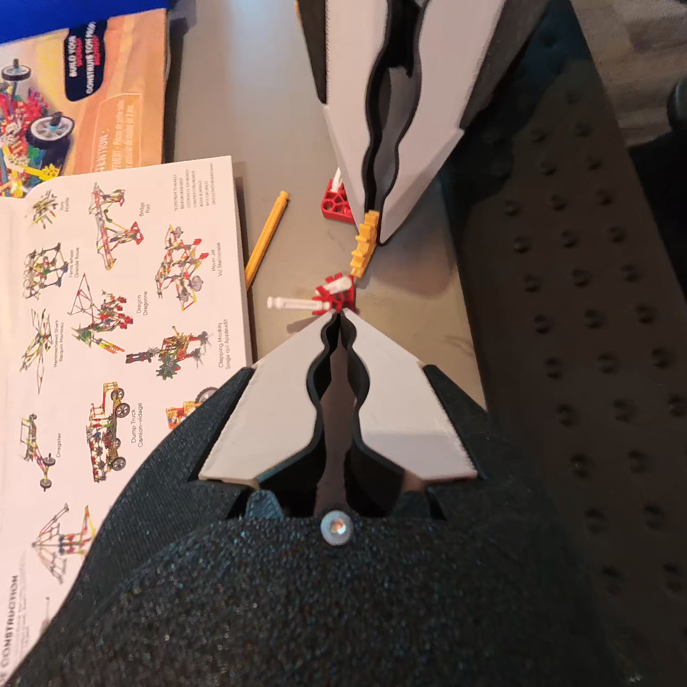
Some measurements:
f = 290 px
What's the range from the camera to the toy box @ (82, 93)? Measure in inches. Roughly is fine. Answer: 8 inches
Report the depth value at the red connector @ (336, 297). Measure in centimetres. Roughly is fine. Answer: 15 centimetres
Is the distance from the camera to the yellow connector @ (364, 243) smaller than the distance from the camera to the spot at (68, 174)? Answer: Yes
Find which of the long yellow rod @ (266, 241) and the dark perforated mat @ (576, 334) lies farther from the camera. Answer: The long yellow rod
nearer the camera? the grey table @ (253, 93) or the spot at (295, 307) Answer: The spot at (295, 307)
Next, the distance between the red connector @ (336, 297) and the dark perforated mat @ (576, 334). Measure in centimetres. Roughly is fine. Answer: 12 centimetres
